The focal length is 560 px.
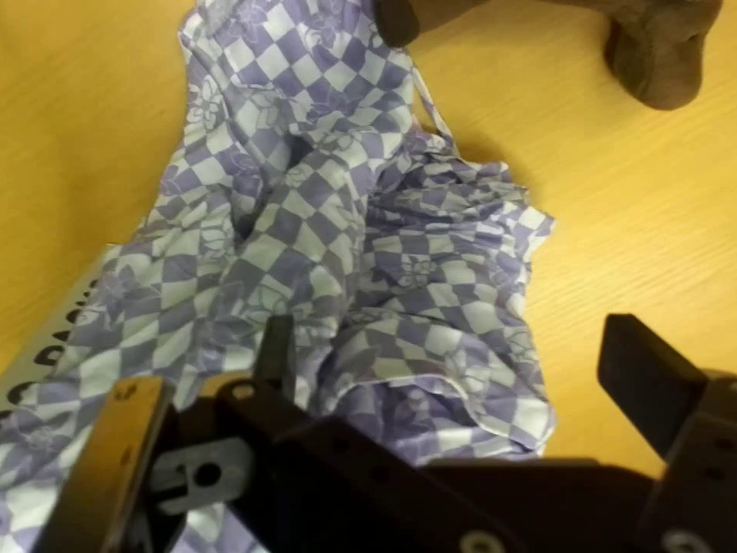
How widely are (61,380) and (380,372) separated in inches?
4.64

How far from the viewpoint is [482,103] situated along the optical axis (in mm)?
346

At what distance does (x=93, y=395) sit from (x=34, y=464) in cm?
2.8

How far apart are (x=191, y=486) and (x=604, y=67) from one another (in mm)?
336

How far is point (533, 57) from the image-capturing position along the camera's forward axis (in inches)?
13.21

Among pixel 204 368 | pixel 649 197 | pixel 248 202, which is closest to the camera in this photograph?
pixel 204 368

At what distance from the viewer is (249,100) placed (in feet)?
1.027

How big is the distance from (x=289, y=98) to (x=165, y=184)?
0.278 feet

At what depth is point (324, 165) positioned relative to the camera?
260 mm

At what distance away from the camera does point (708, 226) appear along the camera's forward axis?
391mm

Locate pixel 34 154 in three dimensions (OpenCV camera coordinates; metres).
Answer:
(-0.208, -0.076, 0.346)

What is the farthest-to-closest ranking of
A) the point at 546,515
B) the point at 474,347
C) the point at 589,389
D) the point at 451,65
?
the point at 589,389, the point at 451,65, the point at 474,347, the point at 546,515

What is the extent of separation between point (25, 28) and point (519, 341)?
319mm

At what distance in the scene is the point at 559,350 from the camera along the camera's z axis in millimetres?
431

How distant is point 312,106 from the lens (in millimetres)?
318

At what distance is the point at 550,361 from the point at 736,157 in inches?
7.24

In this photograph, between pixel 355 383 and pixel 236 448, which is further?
pixel 355 383

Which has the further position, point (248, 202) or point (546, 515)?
point (248, 202)

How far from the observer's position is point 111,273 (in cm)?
24.5

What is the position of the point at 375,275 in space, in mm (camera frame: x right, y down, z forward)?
(3, -1, 280)

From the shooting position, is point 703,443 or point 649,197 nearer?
point 703,443

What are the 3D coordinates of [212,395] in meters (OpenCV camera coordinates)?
(-0.032, 0.024, 0.114)

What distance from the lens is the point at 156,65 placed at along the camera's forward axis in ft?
1.075
